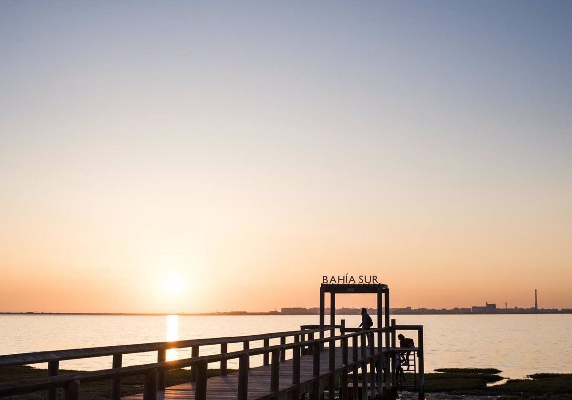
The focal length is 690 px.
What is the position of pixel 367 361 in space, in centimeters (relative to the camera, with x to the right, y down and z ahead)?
(246, 490, 2073)

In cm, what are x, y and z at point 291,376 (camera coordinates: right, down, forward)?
(13, 371, 1439)

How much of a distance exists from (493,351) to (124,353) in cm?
7686

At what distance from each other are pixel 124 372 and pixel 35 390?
1.40 meters

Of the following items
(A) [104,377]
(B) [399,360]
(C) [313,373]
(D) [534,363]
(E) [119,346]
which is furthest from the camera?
(D) [534,363]

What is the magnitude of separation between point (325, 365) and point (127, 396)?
28.0 feet

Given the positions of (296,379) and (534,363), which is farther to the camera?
(534,363)

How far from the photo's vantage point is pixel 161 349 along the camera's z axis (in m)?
10.2

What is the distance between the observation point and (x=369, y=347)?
22.3 metres

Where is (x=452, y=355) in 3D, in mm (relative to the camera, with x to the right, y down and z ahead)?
(17171, 15992, 70625)

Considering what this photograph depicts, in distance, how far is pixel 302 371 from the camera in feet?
54.4

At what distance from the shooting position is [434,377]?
138 ft

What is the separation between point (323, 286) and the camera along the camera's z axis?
25.5 m

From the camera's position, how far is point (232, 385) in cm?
1275

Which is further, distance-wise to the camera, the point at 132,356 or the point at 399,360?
the point at 132,356

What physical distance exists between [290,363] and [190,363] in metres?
10.2

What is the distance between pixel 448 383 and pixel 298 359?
27.9m

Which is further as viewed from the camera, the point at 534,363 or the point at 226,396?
the point at 534,363

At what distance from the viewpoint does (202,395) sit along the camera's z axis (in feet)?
28.4

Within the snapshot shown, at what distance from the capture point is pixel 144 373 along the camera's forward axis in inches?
295

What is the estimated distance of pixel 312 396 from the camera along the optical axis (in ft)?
46.3

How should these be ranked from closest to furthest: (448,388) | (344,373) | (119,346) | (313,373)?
(119,346)
(313,373)
(344,373)
(448,388)

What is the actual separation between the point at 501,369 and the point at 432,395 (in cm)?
2090
